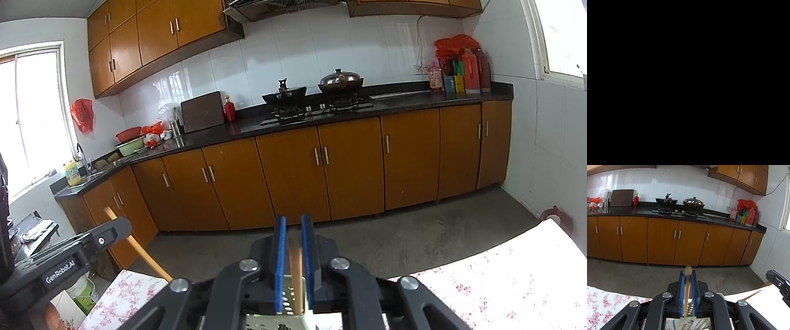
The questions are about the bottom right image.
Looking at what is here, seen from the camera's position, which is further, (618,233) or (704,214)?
(704,214)

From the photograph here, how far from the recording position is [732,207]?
191.7cm

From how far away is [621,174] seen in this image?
1.269 m

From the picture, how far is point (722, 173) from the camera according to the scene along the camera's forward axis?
4.169ft

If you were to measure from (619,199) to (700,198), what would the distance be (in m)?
1.418

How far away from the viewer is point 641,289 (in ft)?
3.635

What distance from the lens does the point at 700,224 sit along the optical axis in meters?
1.357

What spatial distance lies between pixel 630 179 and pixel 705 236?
1593 millimetres

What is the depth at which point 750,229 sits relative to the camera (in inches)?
60.88

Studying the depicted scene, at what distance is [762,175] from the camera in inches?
51.66

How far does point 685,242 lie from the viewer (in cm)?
144.3

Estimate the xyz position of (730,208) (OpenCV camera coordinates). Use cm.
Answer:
(83.8, -77.7, 192.2)

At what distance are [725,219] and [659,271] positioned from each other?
1.373 meters

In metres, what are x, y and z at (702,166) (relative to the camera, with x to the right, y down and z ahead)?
(0.237, -1.327, 1.367)

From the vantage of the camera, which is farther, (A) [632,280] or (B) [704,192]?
(B) [704,192]

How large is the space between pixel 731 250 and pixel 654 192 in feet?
5.279

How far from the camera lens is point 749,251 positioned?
1747mm

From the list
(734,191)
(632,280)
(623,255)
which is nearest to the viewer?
(632,280)

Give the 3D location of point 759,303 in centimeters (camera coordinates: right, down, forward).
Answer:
(37.3, 29.4, 41.2)

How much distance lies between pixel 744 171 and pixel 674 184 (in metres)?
1.228

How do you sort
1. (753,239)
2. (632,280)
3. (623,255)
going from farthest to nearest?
(753,239) > (623,255) > (632,280)

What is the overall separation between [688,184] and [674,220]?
2.728 ft

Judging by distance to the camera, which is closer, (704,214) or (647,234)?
(647,234)
